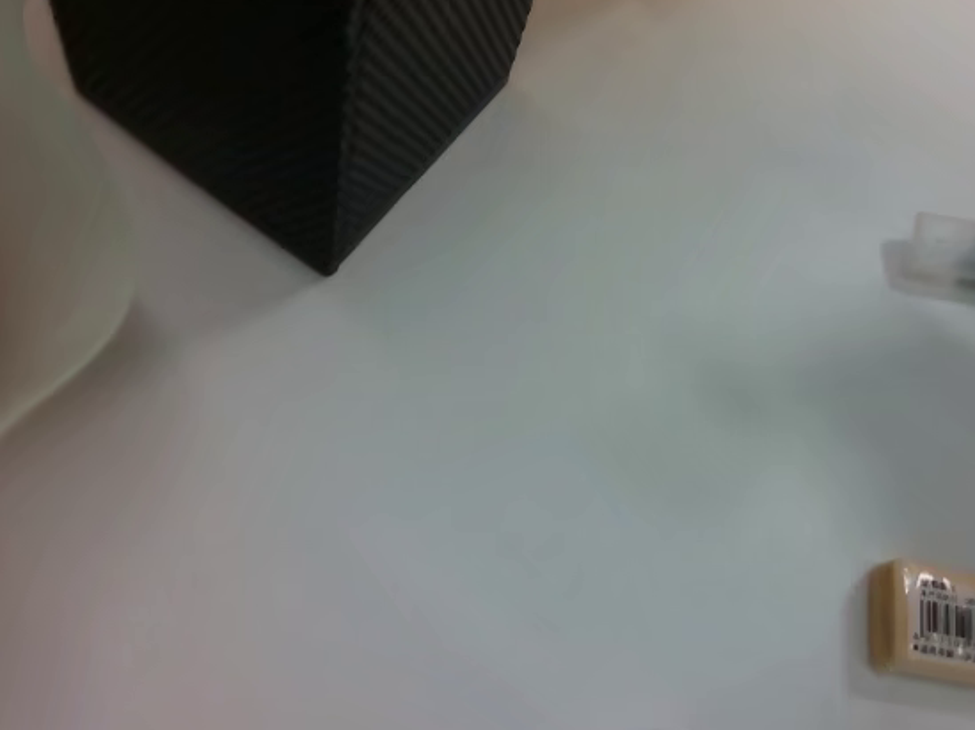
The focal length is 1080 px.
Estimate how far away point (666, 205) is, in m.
0.259
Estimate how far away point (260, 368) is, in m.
0.225
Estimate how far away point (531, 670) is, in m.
0.216
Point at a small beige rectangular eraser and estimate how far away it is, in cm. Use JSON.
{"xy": [942, 624], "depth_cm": 22.6}
